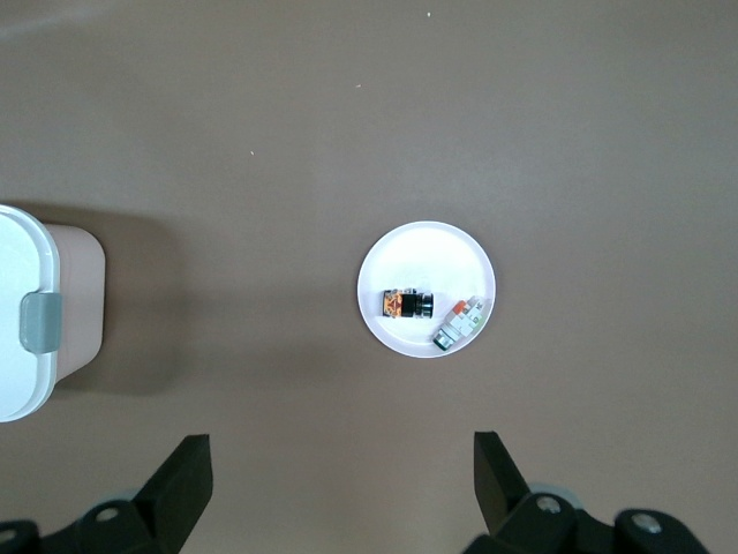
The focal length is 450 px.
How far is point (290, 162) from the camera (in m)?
0.601
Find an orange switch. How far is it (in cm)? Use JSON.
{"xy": [407, 304], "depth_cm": 59.0}
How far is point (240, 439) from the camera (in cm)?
64.3
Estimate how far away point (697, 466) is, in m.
0.634
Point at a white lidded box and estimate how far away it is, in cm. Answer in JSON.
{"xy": [21, 345], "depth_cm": 47.5}
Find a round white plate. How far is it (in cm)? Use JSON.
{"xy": [427, 251], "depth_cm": 60.8}
